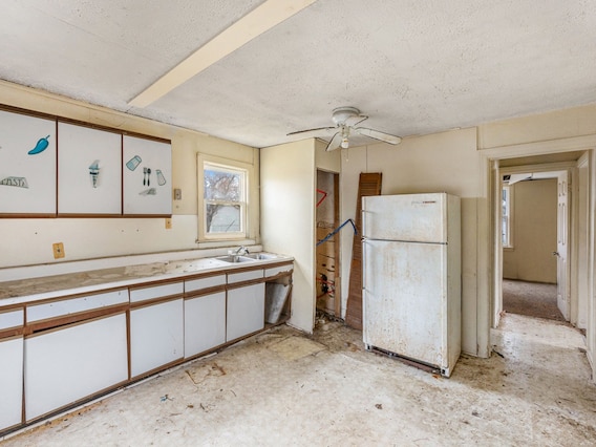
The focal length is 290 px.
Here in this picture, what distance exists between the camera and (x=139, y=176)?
2767 mm

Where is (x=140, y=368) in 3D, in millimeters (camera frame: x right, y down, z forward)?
(-1363, 1252, 2436)

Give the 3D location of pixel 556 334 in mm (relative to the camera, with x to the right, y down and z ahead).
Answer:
(3251, 1393, 3639)

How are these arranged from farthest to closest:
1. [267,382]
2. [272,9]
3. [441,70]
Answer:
[267,382] > [441,70] > [272,9]

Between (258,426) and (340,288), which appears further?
(340,288)

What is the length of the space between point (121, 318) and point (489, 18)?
313 centimetres

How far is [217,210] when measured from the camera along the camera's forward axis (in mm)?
3825

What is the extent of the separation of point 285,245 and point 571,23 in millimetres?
3191

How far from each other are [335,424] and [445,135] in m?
3.12

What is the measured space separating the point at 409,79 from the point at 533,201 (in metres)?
6.25

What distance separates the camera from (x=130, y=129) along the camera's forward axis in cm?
293

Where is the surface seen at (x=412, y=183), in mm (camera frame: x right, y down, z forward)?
(1423, -502, 3562)

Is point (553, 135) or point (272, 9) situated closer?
point (272, 9)

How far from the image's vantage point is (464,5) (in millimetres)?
1377

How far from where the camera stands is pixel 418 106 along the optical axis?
2619 mm

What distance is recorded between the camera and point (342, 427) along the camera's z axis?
2019 millimetres

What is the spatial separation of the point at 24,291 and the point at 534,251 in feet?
27.8

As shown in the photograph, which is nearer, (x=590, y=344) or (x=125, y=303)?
(x=125, y=303)

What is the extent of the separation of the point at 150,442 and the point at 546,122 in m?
4.24

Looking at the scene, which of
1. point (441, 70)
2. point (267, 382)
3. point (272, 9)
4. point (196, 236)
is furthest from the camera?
point (196, 236)

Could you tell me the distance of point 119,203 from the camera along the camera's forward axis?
103 inches

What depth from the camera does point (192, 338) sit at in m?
2.78

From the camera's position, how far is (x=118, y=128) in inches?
107
